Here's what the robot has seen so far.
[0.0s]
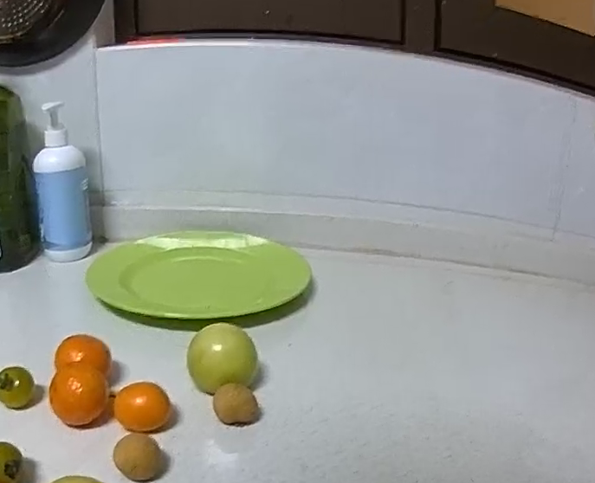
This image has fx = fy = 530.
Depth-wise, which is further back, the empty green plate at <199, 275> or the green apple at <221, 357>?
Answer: the empty green plate
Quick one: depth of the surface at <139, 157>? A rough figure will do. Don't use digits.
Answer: sixty-four centimetres
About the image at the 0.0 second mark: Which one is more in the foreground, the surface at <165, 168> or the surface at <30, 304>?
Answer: the surface at <30, 304>
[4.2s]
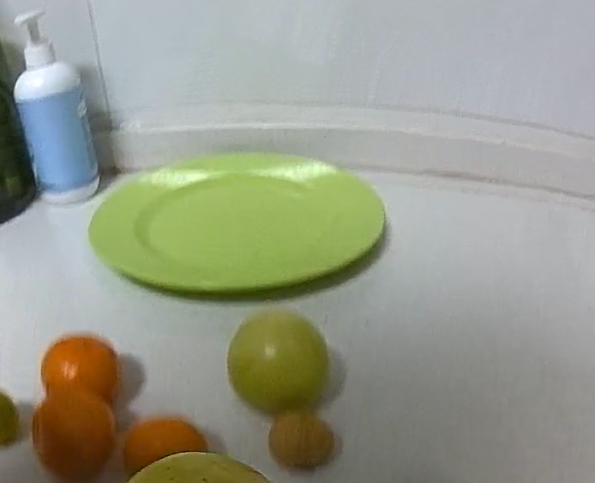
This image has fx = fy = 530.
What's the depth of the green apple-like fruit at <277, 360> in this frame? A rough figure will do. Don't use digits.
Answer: twenty-three centimetres
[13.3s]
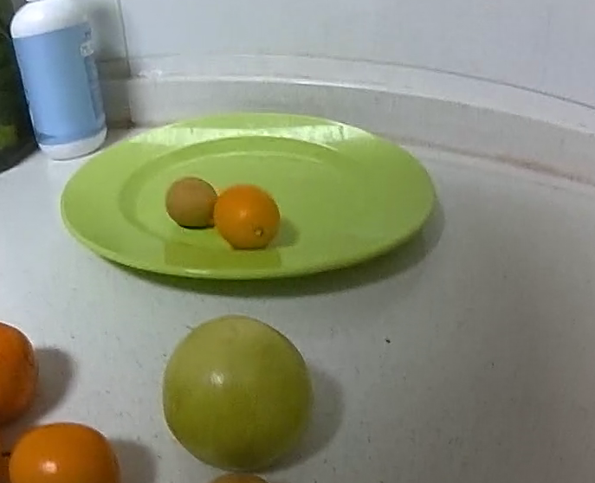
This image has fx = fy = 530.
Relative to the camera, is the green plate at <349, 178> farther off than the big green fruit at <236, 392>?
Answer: yes
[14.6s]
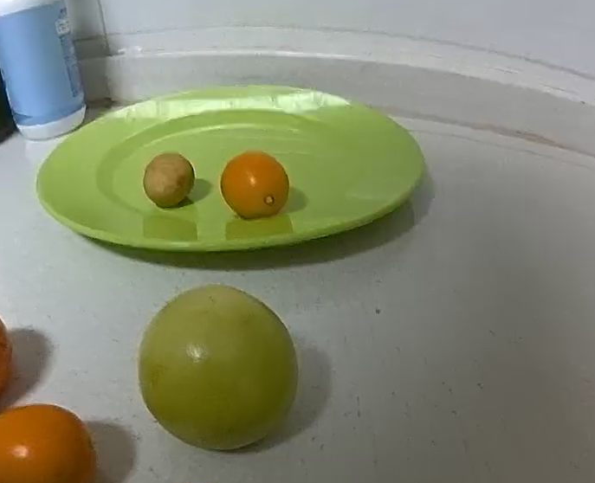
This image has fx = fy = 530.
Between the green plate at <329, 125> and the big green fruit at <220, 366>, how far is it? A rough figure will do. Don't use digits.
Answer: twenty-five centimetres
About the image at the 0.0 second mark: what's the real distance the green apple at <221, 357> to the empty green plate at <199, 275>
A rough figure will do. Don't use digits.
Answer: twenty-one centimetres
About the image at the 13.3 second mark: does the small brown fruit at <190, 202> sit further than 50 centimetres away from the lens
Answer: no
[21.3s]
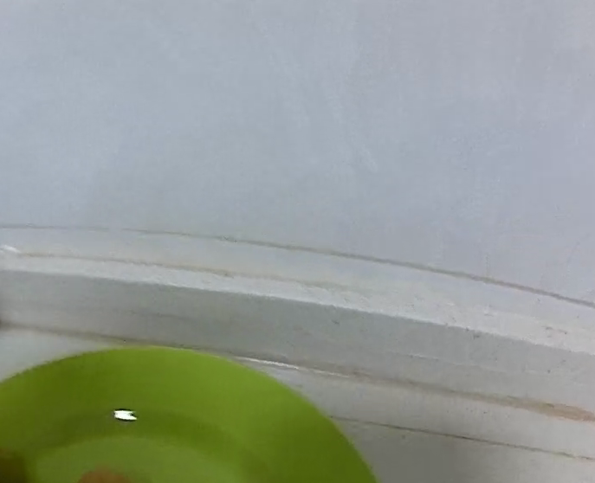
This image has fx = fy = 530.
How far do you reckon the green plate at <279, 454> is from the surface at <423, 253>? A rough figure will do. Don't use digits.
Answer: twelve centimetres
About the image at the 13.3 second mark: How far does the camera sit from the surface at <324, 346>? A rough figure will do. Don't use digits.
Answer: twenty-two centimetres
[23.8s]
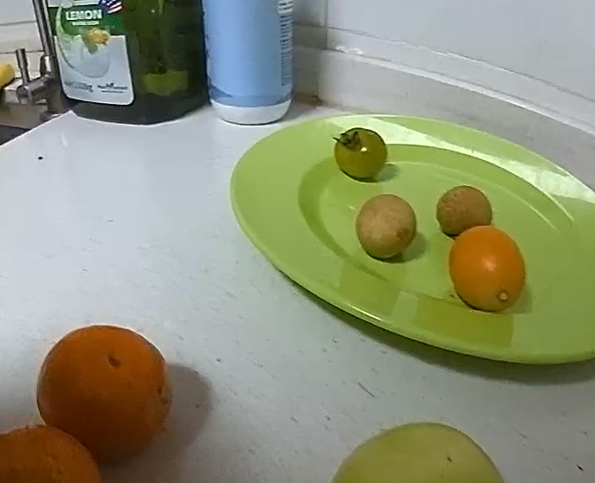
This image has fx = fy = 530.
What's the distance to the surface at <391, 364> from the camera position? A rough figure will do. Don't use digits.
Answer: twenty centimetres
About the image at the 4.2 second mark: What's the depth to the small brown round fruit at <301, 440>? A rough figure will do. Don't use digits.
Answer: twenty-one centimetres
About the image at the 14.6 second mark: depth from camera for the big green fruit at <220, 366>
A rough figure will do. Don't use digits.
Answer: fourteen centimetres
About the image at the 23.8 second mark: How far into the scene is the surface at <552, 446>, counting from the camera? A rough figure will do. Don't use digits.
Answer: seventeen centimetres
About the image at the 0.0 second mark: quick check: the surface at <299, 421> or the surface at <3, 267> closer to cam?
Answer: the surface at <299, 421>
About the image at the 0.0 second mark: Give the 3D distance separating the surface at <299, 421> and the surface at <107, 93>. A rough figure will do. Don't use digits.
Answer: forty-seven centimetres
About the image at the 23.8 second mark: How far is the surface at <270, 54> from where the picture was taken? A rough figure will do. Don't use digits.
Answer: thirty-five centimetres
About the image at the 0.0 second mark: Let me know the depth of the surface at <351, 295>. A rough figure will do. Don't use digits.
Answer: fifty-four centimetres
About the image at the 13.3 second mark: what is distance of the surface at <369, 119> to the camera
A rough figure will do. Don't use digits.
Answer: forty-three centimetres
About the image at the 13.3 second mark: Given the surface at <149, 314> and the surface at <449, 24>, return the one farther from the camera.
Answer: the surface at <449, 24>
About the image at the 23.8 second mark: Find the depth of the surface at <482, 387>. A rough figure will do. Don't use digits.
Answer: nineteen centimetres
